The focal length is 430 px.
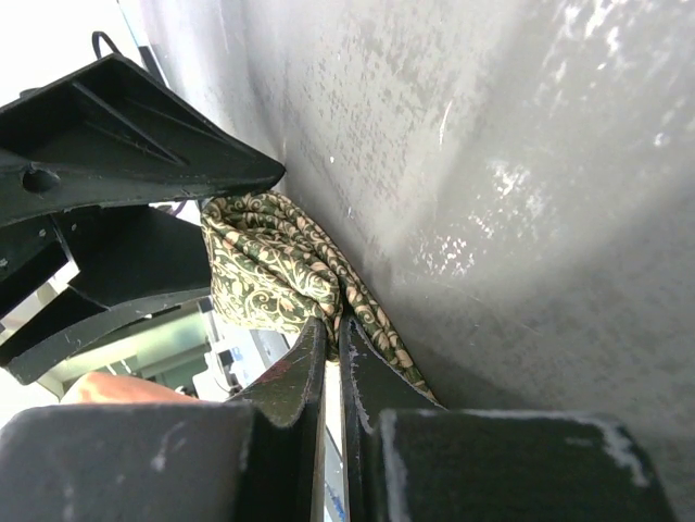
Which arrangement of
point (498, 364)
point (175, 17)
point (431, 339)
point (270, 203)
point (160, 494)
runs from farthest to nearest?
point (175, 17) → point (270, 203) → point (431, 339) → point (498, 364) → point (160, 494)

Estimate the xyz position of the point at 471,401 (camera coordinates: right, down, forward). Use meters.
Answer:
(0.029, 0.032, 0.100)

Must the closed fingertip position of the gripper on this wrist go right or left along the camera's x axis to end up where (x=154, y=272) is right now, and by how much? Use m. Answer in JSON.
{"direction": "left", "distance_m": 0.086}

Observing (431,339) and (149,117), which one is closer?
(431,339)

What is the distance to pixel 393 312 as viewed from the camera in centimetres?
12.3

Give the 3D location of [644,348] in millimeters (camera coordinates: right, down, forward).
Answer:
(39, 11, 56)

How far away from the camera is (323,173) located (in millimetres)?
136

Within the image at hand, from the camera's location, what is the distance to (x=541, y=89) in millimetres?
57

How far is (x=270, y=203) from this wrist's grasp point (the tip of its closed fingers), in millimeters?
51

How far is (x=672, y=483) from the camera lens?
0.193ft

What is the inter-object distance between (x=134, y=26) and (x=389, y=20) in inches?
23.86

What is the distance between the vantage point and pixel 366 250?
0.411ft

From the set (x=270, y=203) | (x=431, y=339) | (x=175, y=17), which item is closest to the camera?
(x=431, y=339)

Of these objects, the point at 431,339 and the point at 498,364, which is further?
the point at 431,339

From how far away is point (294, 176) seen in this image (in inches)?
6.38

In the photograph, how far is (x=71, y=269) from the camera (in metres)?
0.208

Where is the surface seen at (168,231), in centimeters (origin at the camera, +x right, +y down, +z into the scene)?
(-9.1, -1.7, 21.5)

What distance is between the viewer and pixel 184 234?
21.5 cm

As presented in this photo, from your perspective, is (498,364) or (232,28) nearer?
(498,364)

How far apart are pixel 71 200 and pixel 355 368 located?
0.370ft

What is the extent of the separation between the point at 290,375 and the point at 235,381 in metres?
0.801

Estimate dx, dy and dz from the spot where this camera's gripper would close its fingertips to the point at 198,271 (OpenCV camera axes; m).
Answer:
(-0.067, -0.017, 0.052)

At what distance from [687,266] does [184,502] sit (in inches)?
2.20

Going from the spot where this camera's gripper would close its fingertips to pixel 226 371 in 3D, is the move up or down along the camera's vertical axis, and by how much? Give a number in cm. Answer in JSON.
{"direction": "down", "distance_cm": 18.4}

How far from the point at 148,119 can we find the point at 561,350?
0.162 m

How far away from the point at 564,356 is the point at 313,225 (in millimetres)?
98

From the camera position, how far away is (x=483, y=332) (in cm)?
8.7
